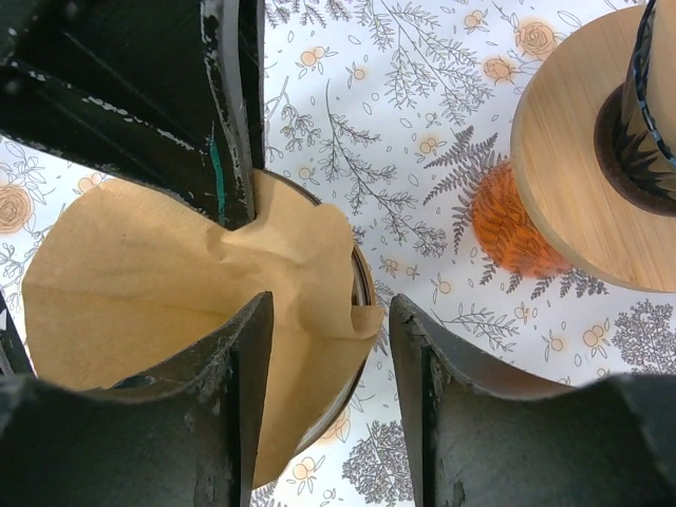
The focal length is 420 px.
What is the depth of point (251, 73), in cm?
12.1
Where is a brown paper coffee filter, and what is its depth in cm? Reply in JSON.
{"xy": [132, 243], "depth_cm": 15.8}
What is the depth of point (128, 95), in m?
0.102
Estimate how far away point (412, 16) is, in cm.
32.6
